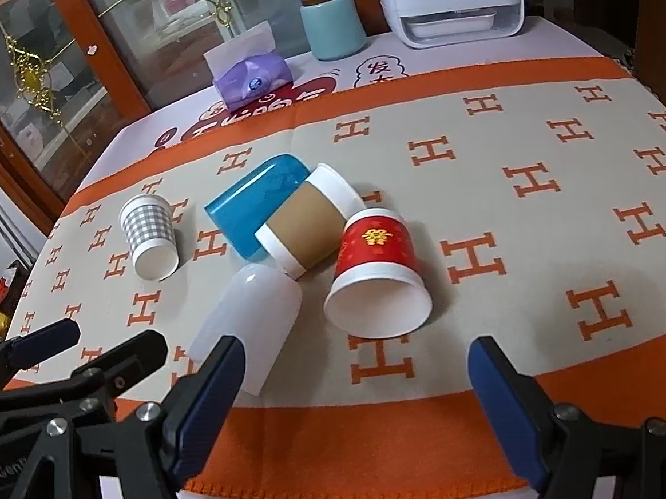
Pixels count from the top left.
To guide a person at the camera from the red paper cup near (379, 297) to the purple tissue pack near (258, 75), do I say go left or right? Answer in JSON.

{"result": "left"}

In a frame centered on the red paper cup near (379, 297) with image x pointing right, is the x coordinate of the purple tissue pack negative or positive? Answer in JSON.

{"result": "negative"}

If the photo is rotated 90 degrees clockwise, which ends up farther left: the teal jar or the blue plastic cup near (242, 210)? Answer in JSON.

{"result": "the blue plastic cup"}

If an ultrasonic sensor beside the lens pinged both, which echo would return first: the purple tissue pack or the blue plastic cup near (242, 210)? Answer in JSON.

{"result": "the blue plastic cup"}

